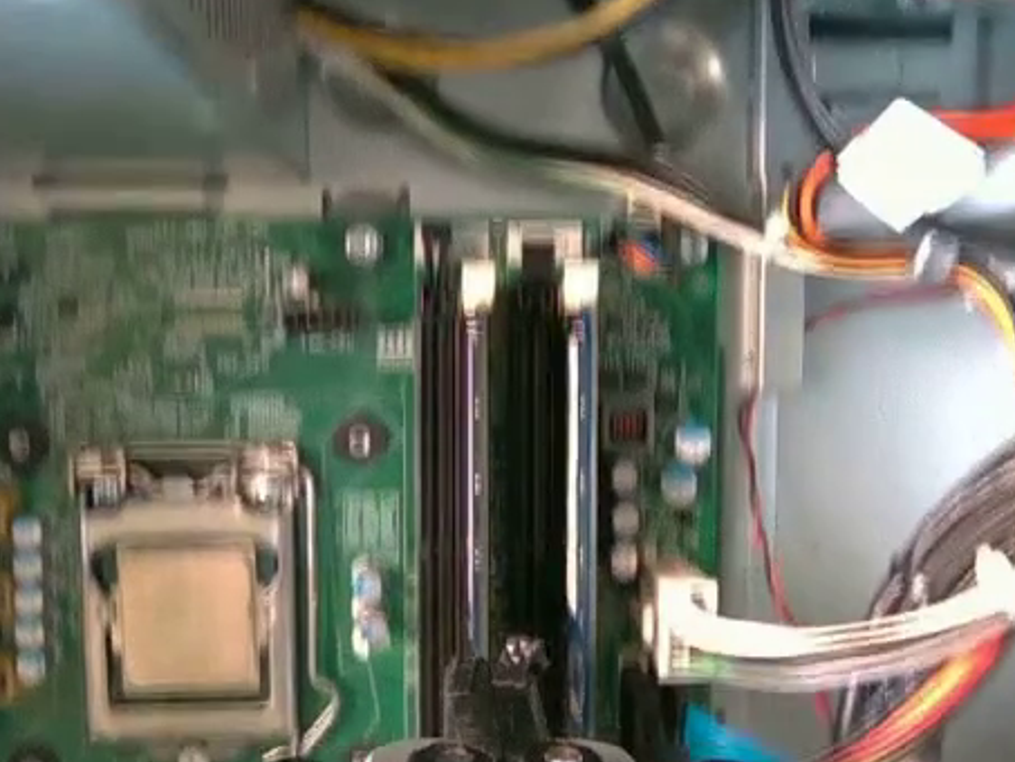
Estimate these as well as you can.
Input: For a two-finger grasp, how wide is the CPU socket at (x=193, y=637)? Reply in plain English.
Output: The CPU socket at (x=193, y=637) measures 5 centimetres across.
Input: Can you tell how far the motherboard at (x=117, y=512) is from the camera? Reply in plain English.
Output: From the lens, the motherboard at (x=117, y=512) is about 19 centimetres away.
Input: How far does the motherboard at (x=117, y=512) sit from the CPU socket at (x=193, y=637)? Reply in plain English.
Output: The 3D distance between the CPU socket at (x=193, y=637) and the motherboard at (x=117, y=512) comes to 3 centimetres.
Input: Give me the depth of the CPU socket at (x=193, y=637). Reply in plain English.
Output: In this image, the depth of the CPU socket at (x=193, y=637) is roughly 20 centimetres.
